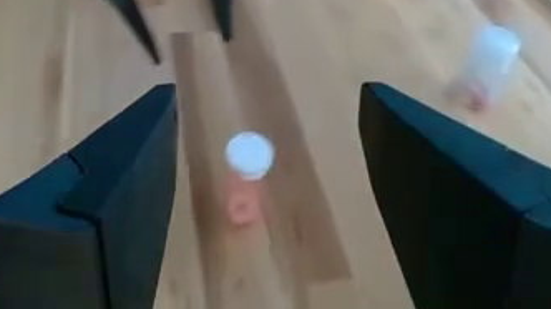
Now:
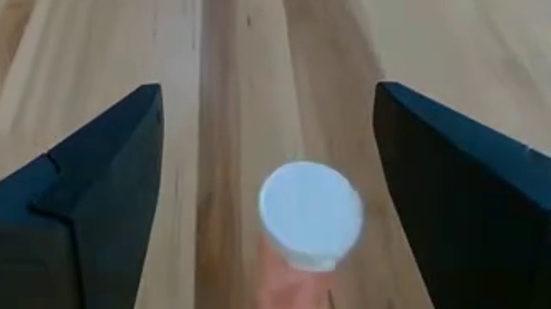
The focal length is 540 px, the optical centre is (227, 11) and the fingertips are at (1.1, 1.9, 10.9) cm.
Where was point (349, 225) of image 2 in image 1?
[267, 157]
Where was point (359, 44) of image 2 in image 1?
[275, 74]
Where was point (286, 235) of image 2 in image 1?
[240, 164]
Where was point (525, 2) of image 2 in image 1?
[372, 37]
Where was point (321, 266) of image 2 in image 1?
[255, 176]
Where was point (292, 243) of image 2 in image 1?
[242, 166]
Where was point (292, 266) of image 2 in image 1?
[242, 178]
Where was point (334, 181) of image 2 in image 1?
[260, 141]
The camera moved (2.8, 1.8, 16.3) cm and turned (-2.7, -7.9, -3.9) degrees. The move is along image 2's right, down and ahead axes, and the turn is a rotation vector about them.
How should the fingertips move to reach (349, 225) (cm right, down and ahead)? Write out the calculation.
Same point in image 1: (267, 157)
Lens distortion: small
Corrected for the turn = (267, 157) rotated by (2.7, 7.9, 3.9) degrees = (333, 137)
Shift in y = 137 - 225 = -88 px
Pixels from centre = 137 - 11 = 126 px
Depth = (focal length × move down - pixels from centre × move ahead) / shift = (540 × 1.8 - 126 × 16.3) / (-88) = (972 - 2053.8) / (-88) = -1081.8 / (-88) = 12.3 cm
Right of the camera = (x - centre x) × depth / focal length = (349 - 227) × 12.3 / 540 = 2.8 cm
Down from the camera = (y - centre y) × depth / focal length = (225 - 11) × 12.3 / 540 = 4.9 cm
From the fingertips = (right, down, depth) - fingertips = (2.8, 4.9, 12.3) - (1.1, 1.9, 10.9) = (1.7, 3.0, 1.4) cm
Between the fingers? no
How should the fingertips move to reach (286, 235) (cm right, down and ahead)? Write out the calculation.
Same point in image 1: (240, 164)
Lens distortion: small
Corrected for the turn = (240, 164) rotated by (2.7, 7.9, 3.9) degrees = (305, 141)
Shift in y = 141 - 235 = -94 px
Pixels from centre = 141 - 11 = 130 px
Depth = (focal length × move down - pixels from centre × move ahead) / shift = (540 × 1.8 - 130 × 16.3) / (-94) = (972 - 2119) / (-94) = -1147 / (-94) = 12.2 cm
Right of the camera = (x - centre x) × depth / focal length = (286 - 227) × 12.2 / 540 = 1.3 cm
Down from the camera = (y - centre y) × depth / focal length = (235 - 11) × 12.2 / 540 = 5.1 cm
From the fingertips = (right, down, depth) - fingertips = (1.3, 5.1, 12.2) - (1.1, 1.9, 10.9) = (0.2, 3.2, 1.3) cm
Between the fingers? no
